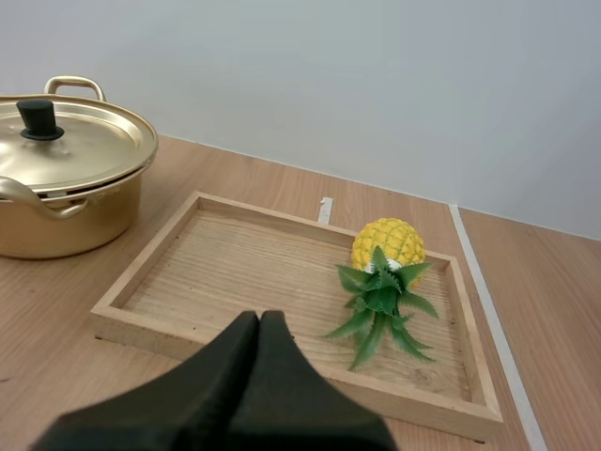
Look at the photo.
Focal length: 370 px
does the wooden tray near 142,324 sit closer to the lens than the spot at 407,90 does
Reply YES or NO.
YES.

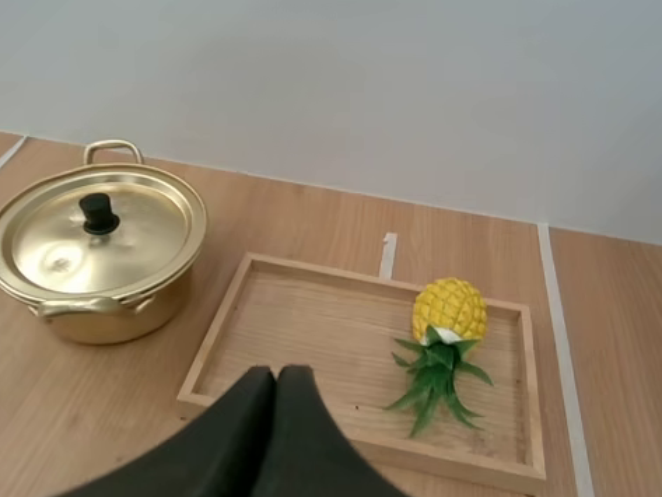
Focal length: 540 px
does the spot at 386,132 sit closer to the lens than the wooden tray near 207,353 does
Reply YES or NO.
NO.

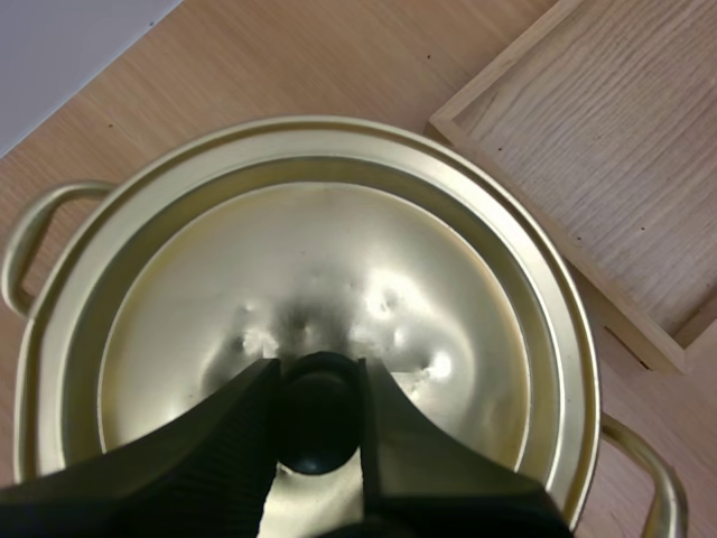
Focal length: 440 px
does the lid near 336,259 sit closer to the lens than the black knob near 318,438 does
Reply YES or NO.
NO.

